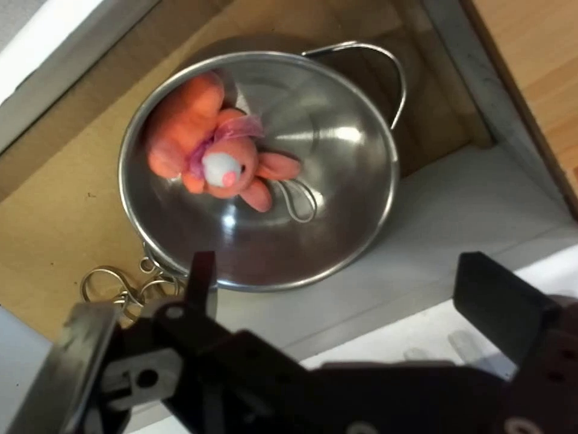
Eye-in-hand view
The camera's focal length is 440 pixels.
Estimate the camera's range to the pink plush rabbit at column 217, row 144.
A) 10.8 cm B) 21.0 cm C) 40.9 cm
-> B)
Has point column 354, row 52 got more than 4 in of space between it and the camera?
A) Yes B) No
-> A)
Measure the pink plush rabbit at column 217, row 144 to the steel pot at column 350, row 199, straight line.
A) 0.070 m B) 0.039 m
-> A)
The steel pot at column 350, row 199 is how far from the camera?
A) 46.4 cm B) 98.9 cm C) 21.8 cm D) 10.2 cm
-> C)
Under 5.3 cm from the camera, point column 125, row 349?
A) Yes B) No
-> B)
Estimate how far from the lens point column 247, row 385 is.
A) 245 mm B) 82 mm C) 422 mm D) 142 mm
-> B)
